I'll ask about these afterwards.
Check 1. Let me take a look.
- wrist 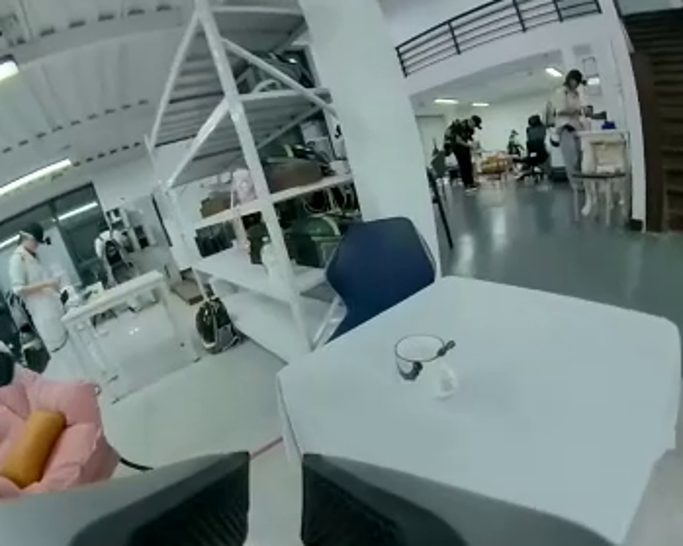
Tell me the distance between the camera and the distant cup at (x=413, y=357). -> 17.5 inches.
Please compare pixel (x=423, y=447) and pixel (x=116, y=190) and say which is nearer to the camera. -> Pixel (x=423, y=447).
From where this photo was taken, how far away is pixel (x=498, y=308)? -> 27.8 inches.
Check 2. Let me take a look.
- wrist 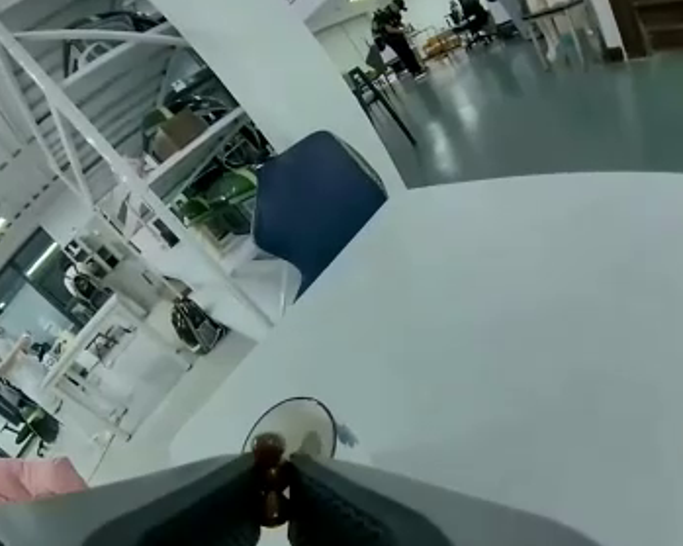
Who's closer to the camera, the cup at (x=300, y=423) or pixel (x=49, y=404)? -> The cup at (x=300, y=423).
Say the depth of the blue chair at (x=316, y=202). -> 33.9 inches.
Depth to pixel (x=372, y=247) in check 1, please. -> 48.9 inches.
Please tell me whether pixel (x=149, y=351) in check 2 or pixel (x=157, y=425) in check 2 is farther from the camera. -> Pixel (x=149, y=351) in check 2.
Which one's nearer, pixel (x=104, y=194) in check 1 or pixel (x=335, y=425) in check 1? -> Pixel (x=335, y=425) in check 1.
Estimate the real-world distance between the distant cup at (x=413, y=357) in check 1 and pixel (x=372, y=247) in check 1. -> 32.7 inches.
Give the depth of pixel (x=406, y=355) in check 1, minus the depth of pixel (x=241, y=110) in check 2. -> -20.6 inches.
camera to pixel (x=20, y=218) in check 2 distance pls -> 120.4 inches.
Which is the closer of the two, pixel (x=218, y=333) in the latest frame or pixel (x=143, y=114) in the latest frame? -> Pixel (x=143, y=114) in the latest frame.
